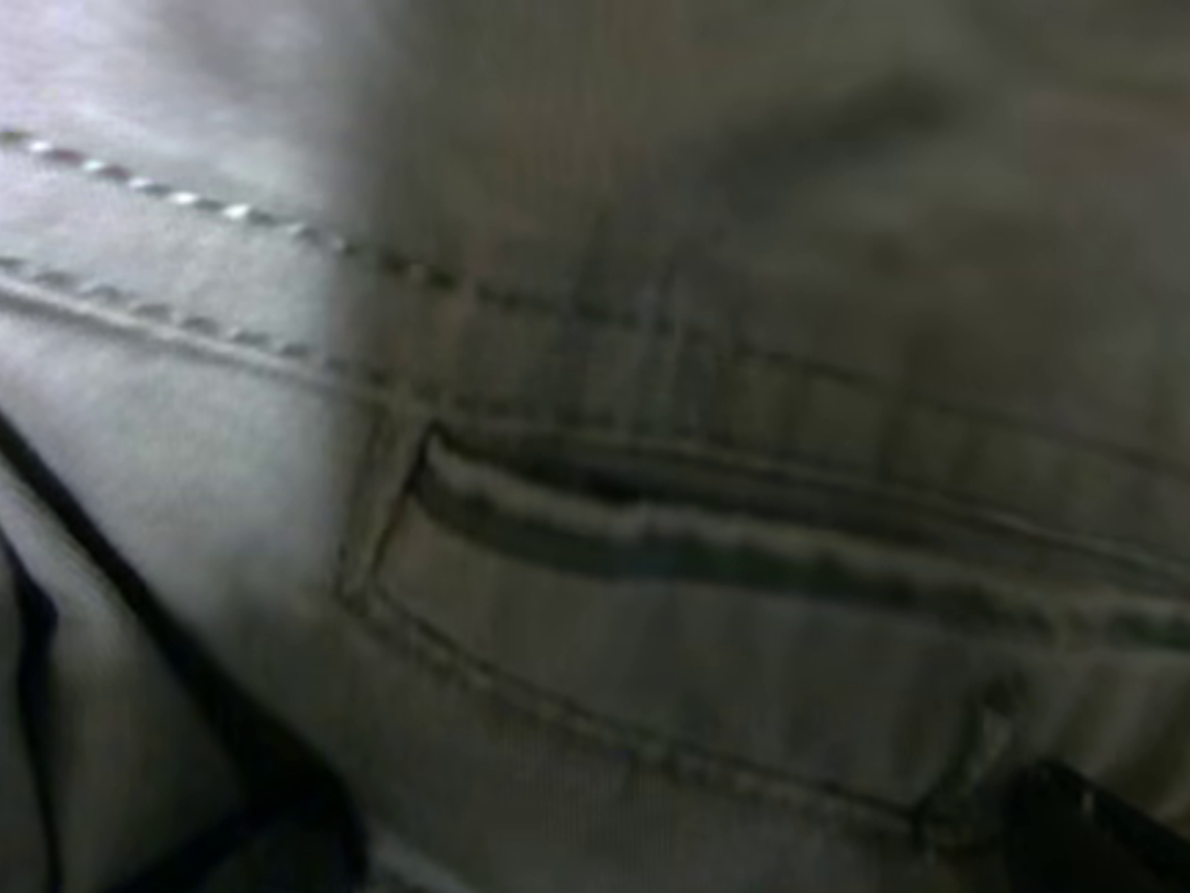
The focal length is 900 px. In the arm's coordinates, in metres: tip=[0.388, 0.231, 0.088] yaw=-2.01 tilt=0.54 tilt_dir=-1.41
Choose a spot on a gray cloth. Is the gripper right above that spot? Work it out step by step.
Gray cloth: pixel (769, 412)
Going straight down, the gripper lands at: (673, 814)
Offset right in the picture ≈ 0.012 m
Offset up in the picture ≈ 0.042 m
Picture right, in the arm's axes = (cos(yaw), sin(yaw)) = (cos(-2.01), sin(-2.01)) = (-0.425, -0.905)
Picture up, in the arm's axes = (-sin(yaw), cos(yaw)) = (0.905, -0.425)
Move = offset right × picture right + offset up × picture up = 0.012 × (-0.425, -0.905) + 0.042 × (0.905, -0.425) = (0.033, -0.029) m
Goal = tip + move = (0.388, 0.231) + (0.033, -0.029) = (0.421, 0.202) m
Length of the move = √(0.033² + (-0.029)²) = 0.044 m
Lined up (within 0.02 m)? 0.044 ≥ 0.02, so no
